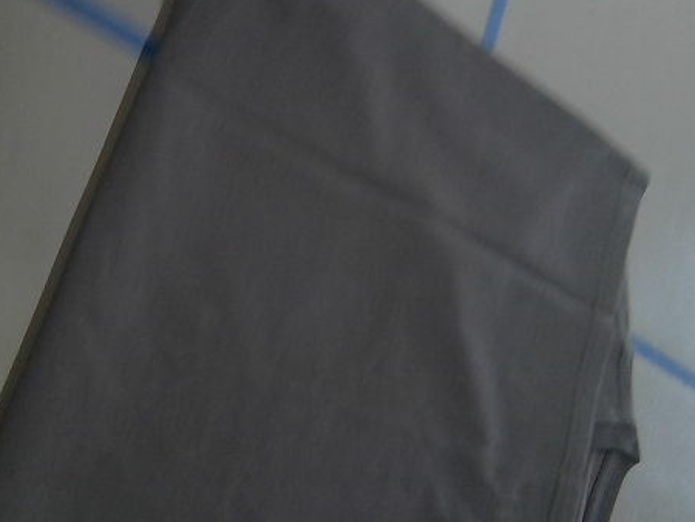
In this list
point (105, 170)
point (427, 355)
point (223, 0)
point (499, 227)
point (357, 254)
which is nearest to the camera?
point (105, 170)

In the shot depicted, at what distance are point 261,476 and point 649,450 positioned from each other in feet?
0.874

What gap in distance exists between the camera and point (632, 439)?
16.95 inches

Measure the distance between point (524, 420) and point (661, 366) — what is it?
0.126 m

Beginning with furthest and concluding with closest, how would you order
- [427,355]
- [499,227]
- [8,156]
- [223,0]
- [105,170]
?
[499,227]
[427,355]
[223,0]
[105,170]
[8,156]

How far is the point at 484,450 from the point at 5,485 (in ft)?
0.729

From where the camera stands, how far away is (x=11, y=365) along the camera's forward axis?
0.769 ft

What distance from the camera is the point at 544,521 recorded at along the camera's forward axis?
1.254 feet

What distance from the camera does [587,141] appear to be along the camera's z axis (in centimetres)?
41.7

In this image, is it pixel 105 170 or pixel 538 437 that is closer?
pixel 105 170

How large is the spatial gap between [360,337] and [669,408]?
242 millimetres

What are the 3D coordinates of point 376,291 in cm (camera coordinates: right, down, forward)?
(1.3, 1.4, 32.3)

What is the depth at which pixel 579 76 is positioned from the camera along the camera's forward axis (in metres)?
0.414

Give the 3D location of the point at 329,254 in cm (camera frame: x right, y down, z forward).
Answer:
(-0.8, -0.3, 30.8)

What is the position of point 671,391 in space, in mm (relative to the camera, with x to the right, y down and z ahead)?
(198, 81, 457)

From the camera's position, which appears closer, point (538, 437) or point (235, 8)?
point (235, 8)

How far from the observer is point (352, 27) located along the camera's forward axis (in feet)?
1.043

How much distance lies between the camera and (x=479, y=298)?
360 millimetres

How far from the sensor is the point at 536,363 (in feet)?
1.272

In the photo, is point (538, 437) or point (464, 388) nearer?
point (464, 388)

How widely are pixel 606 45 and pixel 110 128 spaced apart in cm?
30.1

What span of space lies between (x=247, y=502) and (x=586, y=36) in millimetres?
314

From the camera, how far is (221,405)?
27.6 cm
